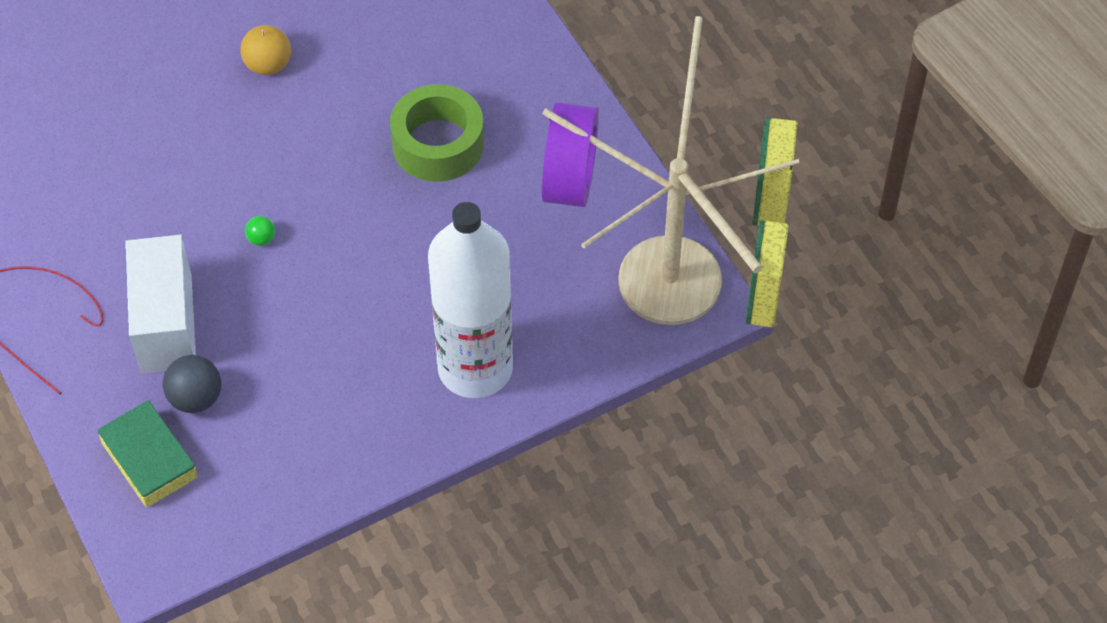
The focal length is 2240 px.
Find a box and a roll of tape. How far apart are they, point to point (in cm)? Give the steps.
Box: pixel (159, 302), depth ≈ 256.3 cm
Roll of tape: pixel (431, 109), depth ≈ 279.1 cm
Difference in the image plane ≈ 38.4 cm
Depth difference = 279.1 - 256.3 = 22.8 cm
Total distance = sqrt(difference in the image plane^2 + depth difference^2) = sqrt(38.4^2 + 22.8^2) = 44.7 cm
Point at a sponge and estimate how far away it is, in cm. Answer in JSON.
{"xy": [768, 273], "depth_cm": 239.2}
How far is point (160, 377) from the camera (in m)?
2.610
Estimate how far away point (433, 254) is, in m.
2.409
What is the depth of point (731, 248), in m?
3.685
